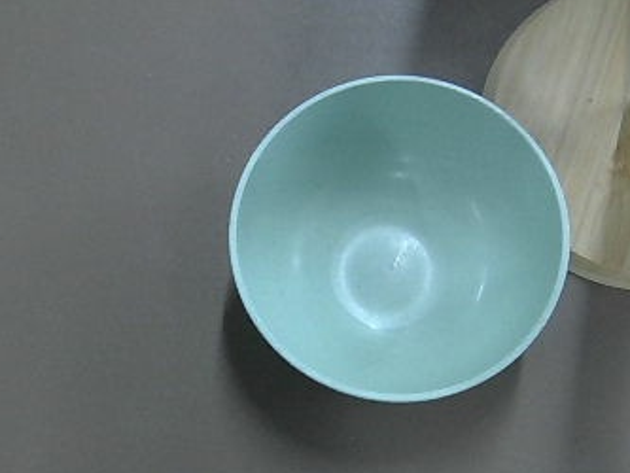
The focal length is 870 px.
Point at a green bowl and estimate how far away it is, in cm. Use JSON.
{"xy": [402, 210], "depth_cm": 39.6}
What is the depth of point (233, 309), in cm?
40.4
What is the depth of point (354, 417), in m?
0.393
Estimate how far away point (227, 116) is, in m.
0.419
